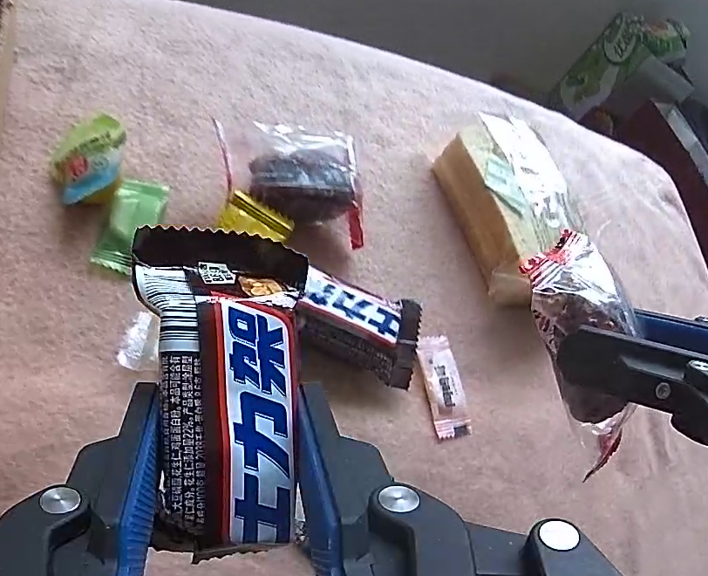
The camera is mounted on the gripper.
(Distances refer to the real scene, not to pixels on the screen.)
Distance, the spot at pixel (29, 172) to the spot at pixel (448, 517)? 0.211 m
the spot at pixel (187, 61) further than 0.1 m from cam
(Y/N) Y
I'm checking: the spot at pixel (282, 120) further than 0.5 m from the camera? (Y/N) N
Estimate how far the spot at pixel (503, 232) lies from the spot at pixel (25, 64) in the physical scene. 0.265 m
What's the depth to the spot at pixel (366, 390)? 0.228 m
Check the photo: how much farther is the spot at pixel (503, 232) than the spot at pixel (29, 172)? 0.084 m
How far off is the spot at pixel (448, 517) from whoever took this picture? 0.078 m
